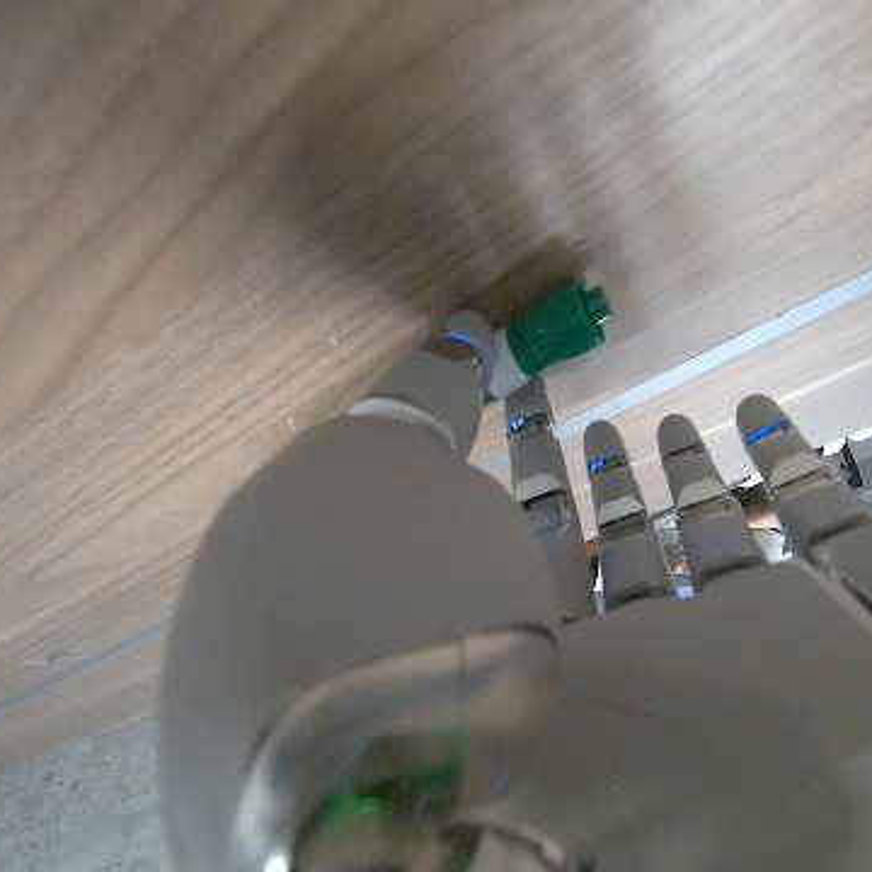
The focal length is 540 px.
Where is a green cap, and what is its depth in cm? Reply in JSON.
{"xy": [553, 335], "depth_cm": 14.4}
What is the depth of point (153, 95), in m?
0.080
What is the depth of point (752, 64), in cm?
10.4
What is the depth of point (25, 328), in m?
0.111
